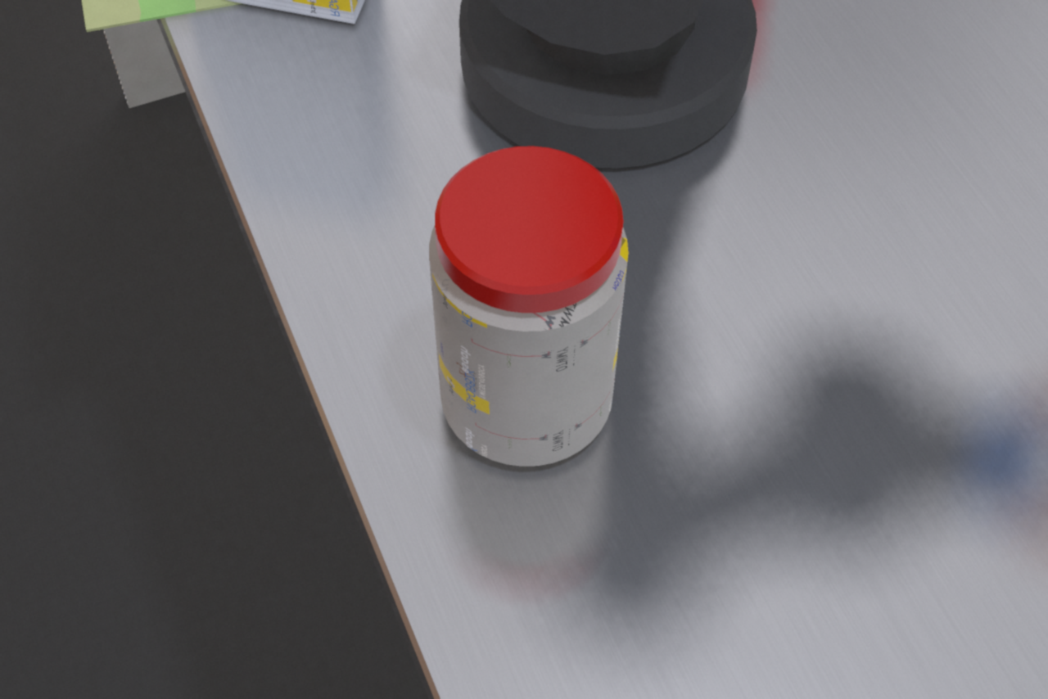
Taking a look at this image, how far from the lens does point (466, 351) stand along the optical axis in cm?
52.9

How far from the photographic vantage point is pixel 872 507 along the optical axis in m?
0.583

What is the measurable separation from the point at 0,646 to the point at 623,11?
37.97 inches

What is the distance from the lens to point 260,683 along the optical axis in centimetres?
129.1

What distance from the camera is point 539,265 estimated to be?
0.494m

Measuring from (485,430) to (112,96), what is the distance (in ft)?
4.081

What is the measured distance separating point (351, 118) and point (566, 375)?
22.6 cm

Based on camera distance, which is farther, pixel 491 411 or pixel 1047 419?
pixel 1047 419

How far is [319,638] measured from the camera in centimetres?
131.4

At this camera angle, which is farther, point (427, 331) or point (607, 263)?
point (427, 331)

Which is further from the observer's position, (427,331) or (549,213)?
(427,331)

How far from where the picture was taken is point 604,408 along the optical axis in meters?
0.583

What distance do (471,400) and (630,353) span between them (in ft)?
0.313

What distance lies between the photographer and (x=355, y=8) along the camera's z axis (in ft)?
2.377

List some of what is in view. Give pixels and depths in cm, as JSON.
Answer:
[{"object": "jar", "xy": [527, 303], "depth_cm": 49.4}]

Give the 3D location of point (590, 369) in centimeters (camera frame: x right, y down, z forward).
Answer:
(2.5, 0.8, 54.1)

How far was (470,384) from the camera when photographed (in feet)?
1.793

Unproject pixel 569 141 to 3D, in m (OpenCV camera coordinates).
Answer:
(0.021, -0.096, 0.663)
